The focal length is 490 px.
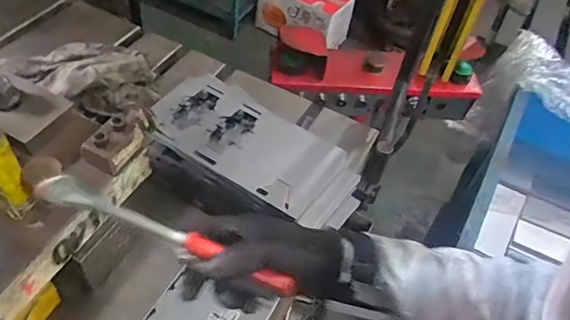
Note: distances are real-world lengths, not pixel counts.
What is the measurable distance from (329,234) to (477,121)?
129.5 centimetres

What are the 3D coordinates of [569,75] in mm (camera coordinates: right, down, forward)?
(860, -256, 1506)

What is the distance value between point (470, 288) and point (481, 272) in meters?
0.020

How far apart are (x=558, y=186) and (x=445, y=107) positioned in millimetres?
558

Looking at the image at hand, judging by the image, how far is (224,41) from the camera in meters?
2.888

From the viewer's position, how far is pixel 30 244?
1.623ft

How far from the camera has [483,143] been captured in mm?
1617

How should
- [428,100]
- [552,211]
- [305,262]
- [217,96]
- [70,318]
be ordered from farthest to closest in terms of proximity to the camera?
[552,211] > [428,100] > [217,96] > [70,318] > [305,262]

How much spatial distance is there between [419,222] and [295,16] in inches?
53.18

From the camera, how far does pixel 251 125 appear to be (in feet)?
2.366

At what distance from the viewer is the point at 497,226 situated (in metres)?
1.483

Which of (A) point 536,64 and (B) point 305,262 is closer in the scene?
(B) point 305,262

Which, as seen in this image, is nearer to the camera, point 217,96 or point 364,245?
point 364,245

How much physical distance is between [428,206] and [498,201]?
476mm

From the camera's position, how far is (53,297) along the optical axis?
1.833ft

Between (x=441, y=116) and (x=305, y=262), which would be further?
(x=441, y=116)

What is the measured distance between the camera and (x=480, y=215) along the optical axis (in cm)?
120.7

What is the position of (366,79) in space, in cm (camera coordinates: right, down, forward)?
(21.7, -21.7, 131.2)

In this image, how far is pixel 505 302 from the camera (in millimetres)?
398

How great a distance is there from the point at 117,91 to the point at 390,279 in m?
0.575

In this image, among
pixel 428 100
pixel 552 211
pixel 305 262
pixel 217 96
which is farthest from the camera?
pixel 552 211

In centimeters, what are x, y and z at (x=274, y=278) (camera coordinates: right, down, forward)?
(-0.9, 9.3, 38.2)

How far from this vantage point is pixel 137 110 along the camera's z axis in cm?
59.2
